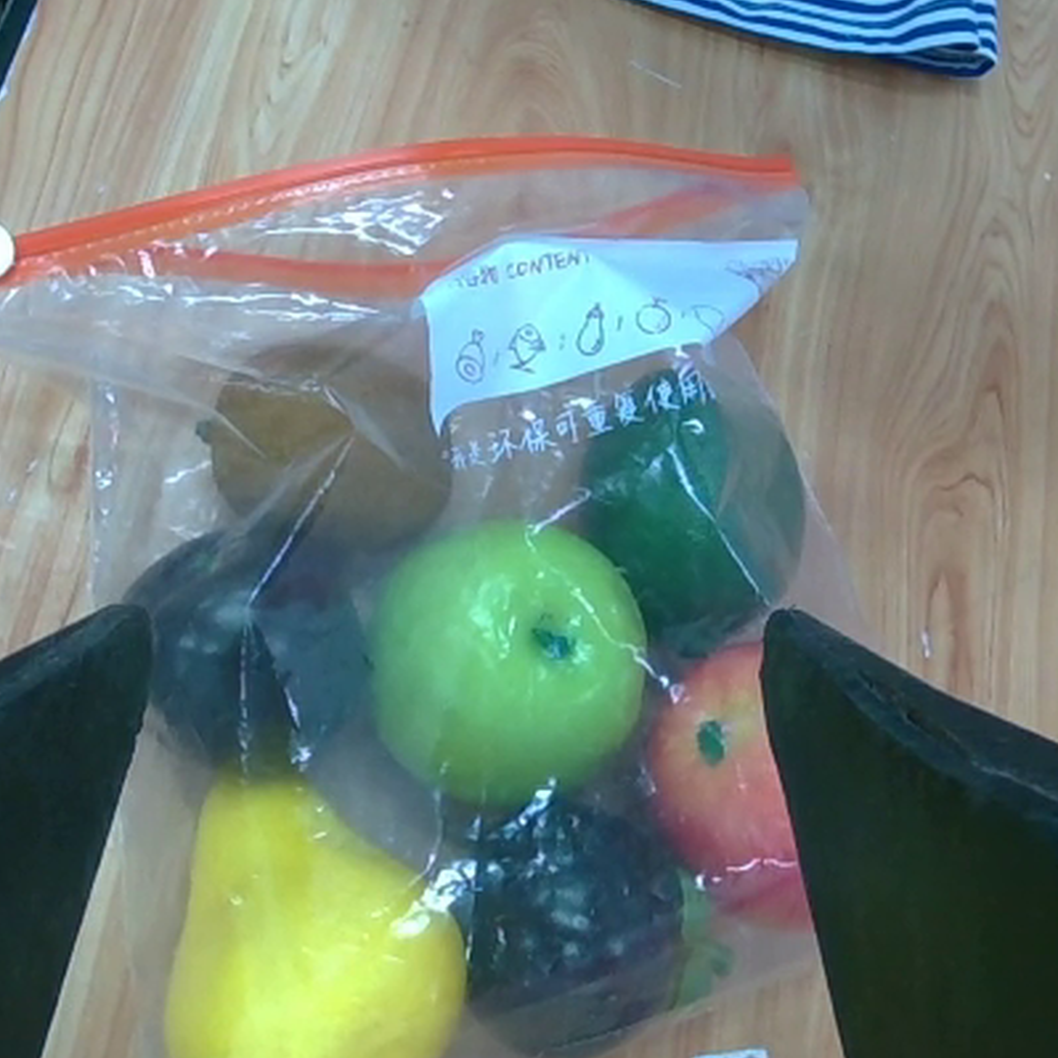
The yellow pear at 306,961 lies at a distance from the red apple at 730,762 of about 12 centimeters.
To fit around the fruit, the fingers should spread 7 centimeters.
From the viewpoint of this photo, the fruit is 26 centimeters away.
Of the red apple at 730,762 and the yellow pear, the lower depth value goes to the yellow pear.
To grasp the light green apple at 505,661, the gripper must open about 7 centimeters.
The camera sees the light green apple at 505,661 at a depth of 25 centimeters.
